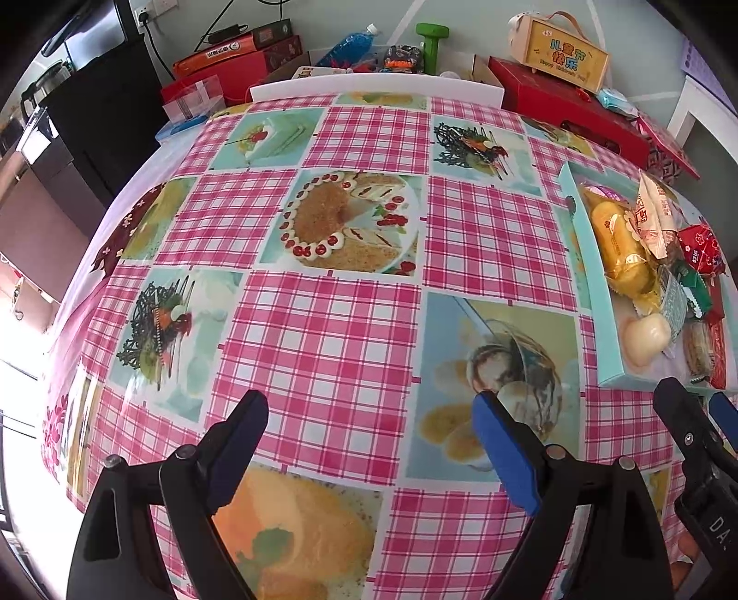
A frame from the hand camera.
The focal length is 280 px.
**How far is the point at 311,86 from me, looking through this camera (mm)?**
316 mm or so.

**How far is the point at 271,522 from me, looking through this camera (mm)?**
122 mm or so.

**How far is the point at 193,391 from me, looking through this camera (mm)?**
158 mm or so.

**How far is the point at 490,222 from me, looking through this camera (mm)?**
202 mm or so.

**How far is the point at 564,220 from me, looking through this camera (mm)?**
203 mm or so.

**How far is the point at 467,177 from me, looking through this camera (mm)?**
226 mm or so.

